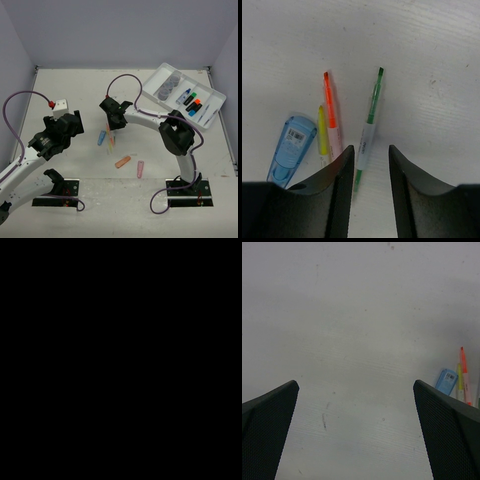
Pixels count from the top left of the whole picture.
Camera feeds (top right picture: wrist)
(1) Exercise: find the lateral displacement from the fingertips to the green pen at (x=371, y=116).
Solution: Left: 0.1 centimeters.
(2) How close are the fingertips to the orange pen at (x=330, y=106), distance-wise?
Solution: 4.6 centimeters.
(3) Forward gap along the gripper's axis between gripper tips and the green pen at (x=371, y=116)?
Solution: 2.6 centimeters.
